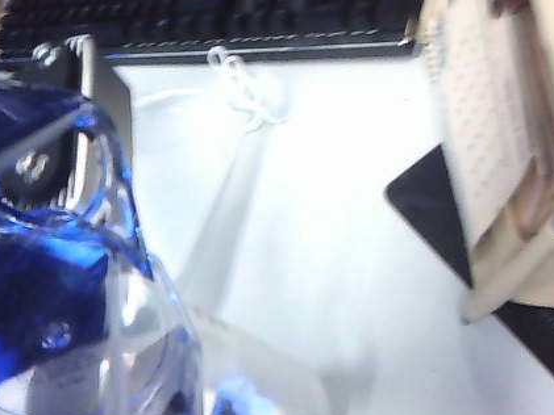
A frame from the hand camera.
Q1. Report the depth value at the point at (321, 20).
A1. ~41.1 cm

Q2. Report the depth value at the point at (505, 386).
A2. ~31.1 cm

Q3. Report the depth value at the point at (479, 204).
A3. ~28.4 cm

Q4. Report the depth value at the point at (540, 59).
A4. ~23.7 cm

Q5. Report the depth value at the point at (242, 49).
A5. ~44.5 cm

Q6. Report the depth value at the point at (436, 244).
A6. ~35.4 cm

